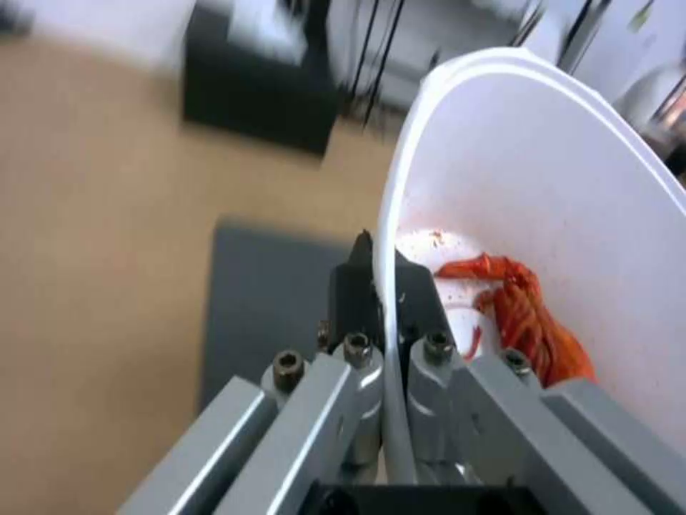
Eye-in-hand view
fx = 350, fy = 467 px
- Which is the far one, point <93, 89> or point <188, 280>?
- Point <93, 89>
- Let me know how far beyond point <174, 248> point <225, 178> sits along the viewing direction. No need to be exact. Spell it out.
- Eighty-five millimetres
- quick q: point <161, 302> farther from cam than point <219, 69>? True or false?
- False
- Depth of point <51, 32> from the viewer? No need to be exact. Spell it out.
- Four hundred seventy-three millimetres
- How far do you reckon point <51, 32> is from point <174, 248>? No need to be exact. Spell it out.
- Three hundred fifty-two millimetres
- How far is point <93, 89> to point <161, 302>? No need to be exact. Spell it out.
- Two hundred eighty millimetres
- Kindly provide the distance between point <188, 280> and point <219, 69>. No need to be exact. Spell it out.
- Two hundred twelve millimetres
